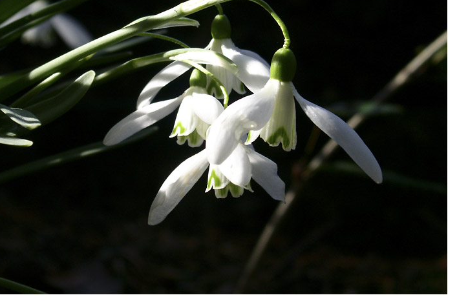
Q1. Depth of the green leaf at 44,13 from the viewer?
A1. approximately 230 mm

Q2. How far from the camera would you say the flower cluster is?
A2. approximately 180 mm

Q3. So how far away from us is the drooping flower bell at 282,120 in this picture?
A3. approximately 189 mm

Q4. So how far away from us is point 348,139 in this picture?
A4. approximately 183 mm

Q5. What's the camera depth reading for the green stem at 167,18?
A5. approximately 193 mm

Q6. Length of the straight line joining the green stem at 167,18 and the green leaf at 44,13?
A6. approximately 51 mm

